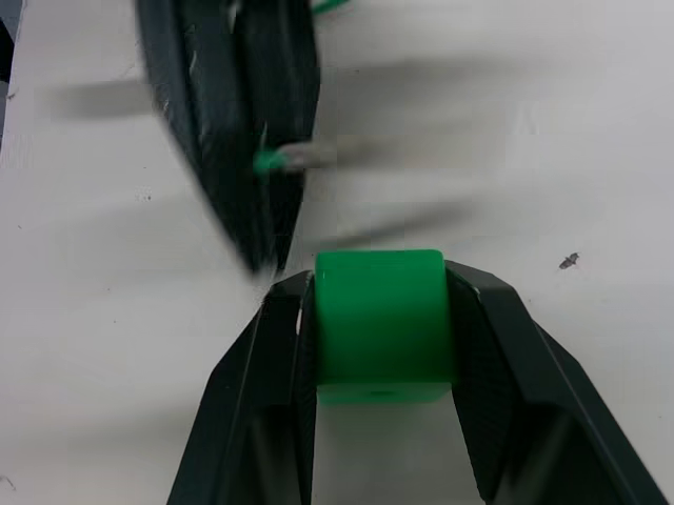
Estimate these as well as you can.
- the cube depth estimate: 3in.
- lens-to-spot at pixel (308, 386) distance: 3in.
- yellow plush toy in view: No.
